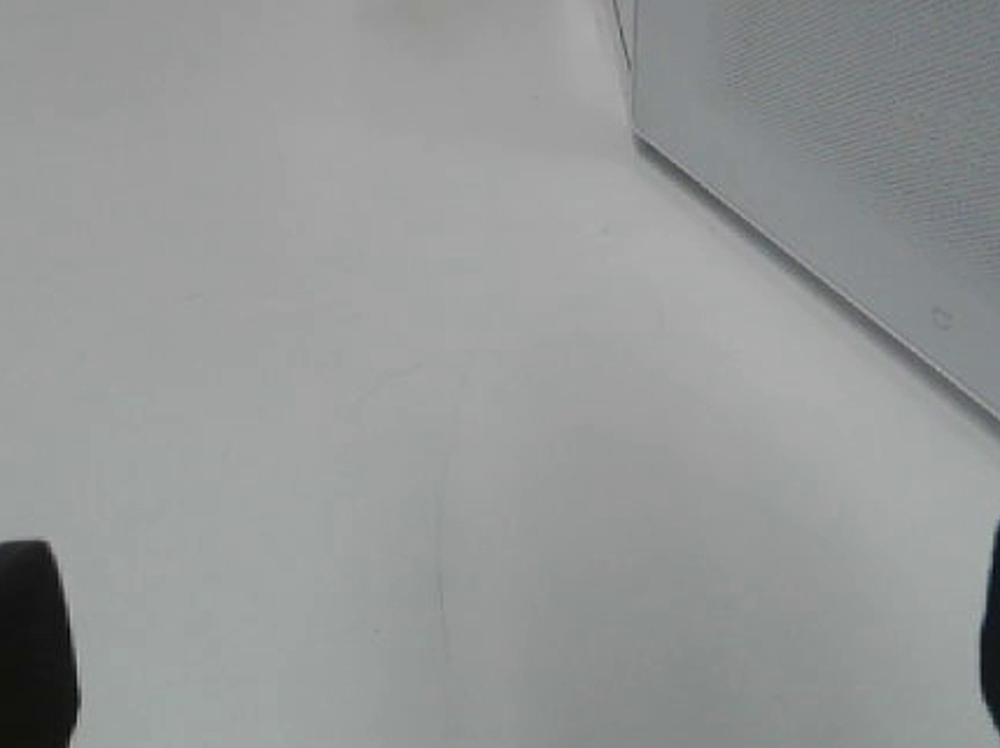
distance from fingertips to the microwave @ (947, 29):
29.3 cm.
